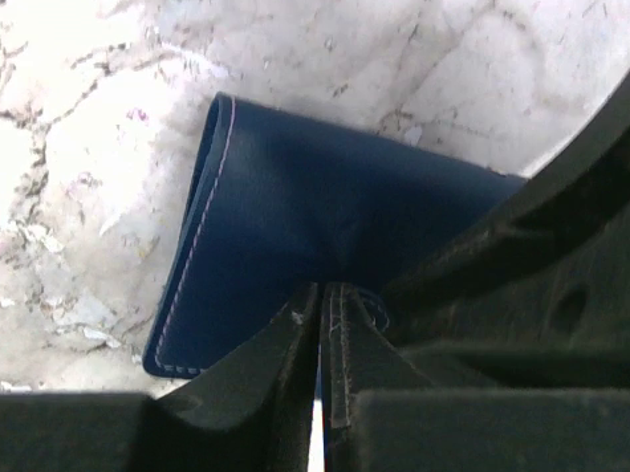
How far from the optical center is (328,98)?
0.152 m

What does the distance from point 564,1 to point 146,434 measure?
0.574ft

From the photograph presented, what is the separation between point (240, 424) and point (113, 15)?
0.101m

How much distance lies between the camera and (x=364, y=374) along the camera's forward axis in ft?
0.281

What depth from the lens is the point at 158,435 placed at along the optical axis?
0.138ft

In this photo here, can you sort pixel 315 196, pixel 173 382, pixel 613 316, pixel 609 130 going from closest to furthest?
pixel 613 316 → pixel 609 130 → pixel 315 196 → pixel 173 382

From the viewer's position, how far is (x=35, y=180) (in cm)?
13.4

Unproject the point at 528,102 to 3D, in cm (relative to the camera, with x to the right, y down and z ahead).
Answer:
(6.8, -4.2, 17.7)

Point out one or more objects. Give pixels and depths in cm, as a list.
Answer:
- card holder (289, 215): 14.3 cm

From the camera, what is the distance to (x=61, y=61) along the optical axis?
127mm

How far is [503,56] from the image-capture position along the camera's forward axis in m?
0.167

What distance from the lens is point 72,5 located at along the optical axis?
0.404ft

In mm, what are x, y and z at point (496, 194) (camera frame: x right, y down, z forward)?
(53, -12, 163)

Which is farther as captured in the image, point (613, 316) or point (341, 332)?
point (341, 332)

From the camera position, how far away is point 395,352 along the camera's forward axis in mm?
95

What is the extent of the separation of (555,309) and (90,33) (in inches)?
4.32

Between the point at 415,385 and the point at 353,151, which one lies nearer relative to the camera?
the point at 415,385

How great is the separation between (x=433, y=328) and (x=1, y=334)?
105 millimetres
